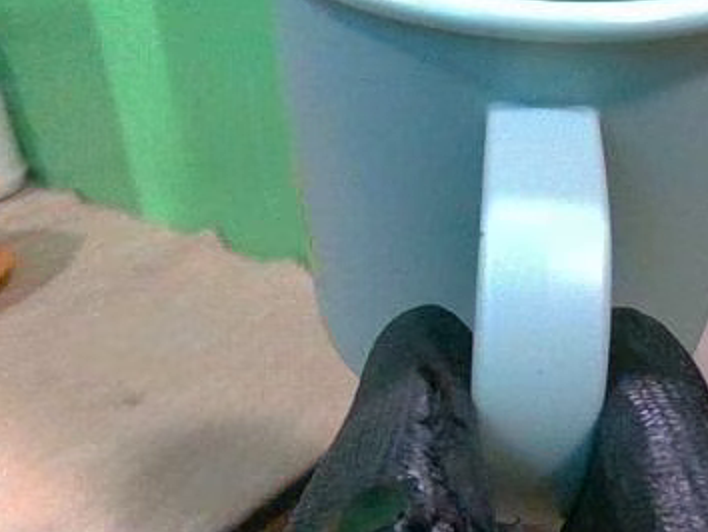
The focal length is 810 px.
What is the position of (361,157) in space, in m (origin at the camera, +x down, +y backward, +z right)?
(-0.014, -0.104, 0.001)

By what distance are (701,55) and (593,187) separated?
0.02 metres

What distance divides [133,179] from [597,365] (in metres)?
0.61

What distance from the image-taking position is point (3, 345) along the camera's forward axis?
49.1 cm

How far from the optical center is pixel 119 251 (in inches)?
23.88

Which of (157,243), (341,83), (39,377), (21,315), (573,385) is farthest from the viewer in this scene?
(157,243)

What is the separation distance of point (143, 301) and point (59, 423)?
0.13m

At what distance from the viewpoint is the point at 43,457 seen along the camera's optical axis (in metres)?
0.38

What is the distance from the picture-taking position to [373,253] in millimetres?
116

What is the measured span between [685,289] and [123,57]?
0.54 metres

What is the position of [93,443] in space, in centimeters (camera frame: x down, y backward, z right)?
(8.1, -38.6, -11.8)

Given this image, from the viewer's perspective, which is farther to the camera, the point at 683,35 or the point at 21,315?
the point at 21,315

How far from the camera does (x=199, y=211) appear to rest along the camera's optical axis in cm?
59.1

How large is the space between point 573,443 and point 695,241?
0.06 meters

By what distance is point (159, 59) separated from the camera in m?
0.56

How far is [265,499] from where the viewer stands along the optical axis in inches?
13.22

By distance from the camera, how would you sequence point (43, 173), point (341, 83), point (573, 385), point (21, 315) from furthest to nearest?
point (43, 173)
point (21, 315)
point (341, 83)
point (573, 385)

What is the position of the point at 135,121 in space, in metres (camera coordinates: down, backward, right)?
(-0.105, -0.610, -0.156)

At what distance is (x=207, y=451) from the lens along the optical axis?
0.37 m

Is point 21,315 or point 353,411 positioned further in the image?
point 21,315

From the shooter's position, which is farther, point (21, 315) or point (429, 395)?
point (21, 315)

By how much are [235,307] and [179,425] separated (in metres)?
0.12

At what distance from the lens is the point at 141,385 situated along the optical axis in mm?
428
